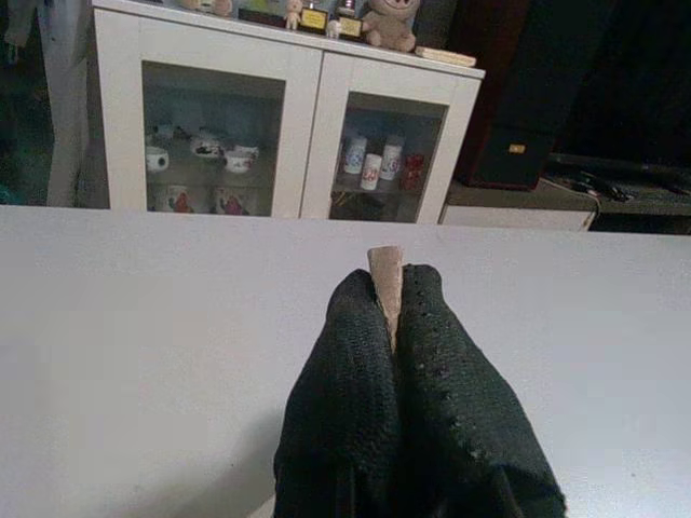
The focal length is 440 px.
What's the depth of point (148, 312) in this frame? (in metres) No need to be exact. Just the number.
0.31
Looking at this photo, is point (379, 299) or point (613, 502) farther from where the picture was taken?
point (613, 502)
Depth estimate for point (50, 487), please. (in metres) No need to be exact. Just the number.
0.19
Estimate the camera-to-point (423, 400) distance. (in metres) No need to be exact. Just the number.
0.06
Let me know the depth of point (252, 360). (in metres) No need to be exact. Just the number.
0.29
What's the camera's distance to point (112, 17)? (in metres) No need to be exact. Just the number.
0.66
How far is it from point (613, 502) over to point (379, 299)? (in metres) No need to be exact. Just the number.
0.25
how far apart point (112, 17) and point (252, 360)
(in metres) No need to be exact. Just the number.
0.64
